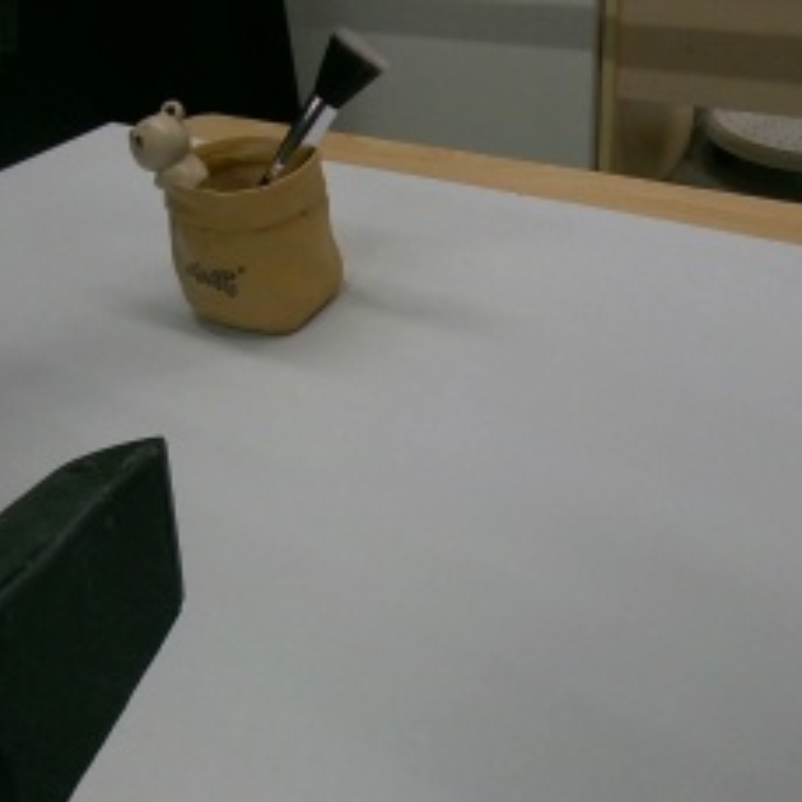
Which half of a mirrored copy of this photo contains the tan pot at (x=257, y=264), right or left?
right
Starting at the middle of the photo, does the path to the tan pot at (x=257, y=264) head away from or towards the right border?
away from
